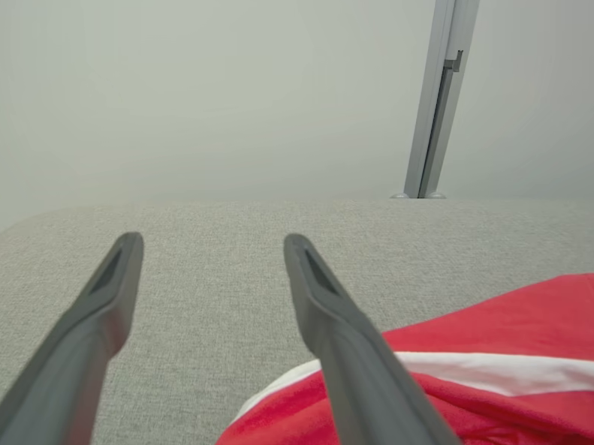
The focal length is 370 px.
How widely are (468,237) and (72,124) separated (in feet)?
2.364

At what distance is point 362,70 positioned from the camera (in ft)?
2.221

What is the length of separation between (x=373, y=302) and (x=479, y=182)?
23.95 inches

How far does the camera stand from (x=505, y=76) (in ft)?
2.308

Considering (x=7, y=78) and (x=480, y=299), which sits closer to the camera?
(x=480, y=299)

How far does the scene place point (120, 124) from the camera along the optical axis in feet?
2.280

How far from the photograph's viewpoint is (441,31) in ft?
2.153

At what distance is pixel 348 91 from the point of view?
0.692m

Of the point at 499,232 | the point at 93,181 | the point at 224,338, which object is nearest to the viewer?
the point at 224,338

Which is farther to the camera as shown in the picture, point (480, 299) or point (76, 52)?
point (76, 52)

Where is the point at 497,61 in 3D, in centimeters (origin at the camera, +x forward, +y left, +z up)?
(69.0, -33.8, 27.6)

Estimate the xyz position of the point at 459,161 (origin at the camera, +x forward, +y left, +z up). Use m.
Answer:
(0.780, -0.309, 0.119)

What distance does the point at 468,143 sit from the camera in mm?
762

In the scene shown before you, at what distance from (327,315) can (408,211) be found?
0.375m

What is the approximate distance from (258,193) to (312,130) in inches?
6.55

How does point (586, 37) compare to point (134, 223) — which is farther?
point (586, 37)

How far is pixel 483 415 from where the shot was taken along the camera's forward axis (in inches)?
7.79

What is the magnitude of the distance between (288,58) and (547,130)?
49.0cm

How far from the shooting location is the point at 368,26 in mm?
644

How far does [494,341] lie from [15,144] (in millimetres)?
889

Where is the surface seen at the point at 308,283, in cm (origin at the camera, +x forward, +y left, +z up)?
(8.5, -0.3, -1.3)

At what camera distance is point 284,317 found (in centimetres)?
27.4

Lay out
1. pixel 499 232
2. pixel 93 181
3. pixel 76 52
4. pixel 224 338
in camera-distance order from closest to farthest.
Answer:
pixel 224 338
pixel 499 232
pixel 76 52
pixel 93 181
